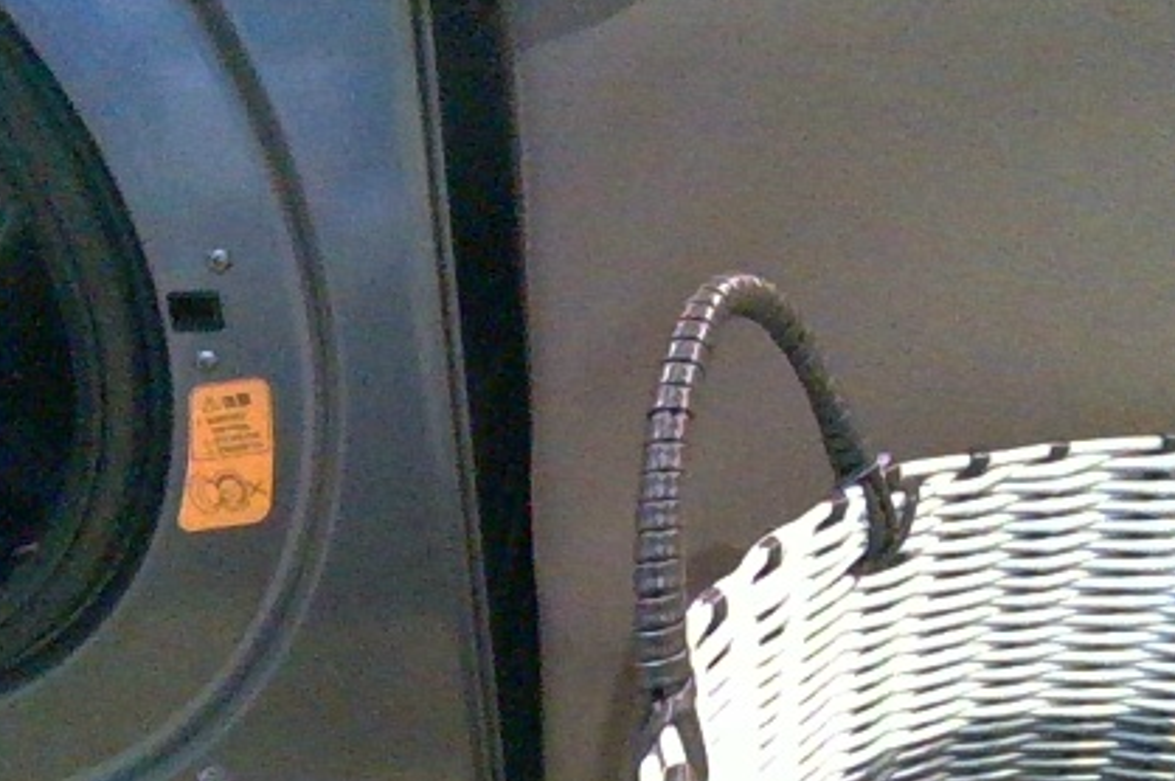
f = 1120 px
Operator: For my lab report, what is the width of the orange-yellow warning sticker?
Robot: 34 millimeters
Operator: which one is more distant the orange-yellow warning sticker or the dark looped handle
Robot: The orange-yellow warning sticker
